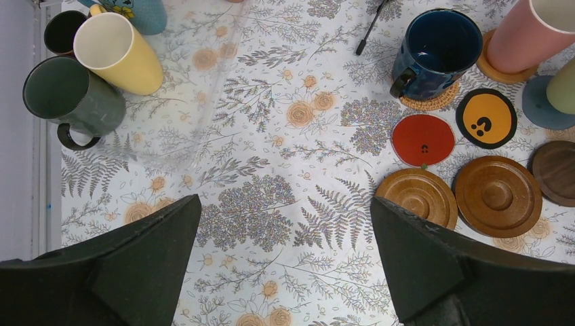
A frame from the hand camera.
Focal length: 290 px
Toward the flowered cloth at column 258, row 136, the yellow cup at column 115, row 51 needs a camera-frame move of 20.2 cm to the right, 12.0 cm down and 2.1 cm forward.
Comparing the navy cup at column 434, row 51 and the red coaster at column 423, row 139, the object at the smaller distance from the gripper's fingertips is the red coaster.
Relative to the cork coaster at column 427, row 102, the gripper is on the left.
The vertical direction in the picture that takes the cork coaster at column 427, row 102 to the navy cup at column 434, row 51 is up.
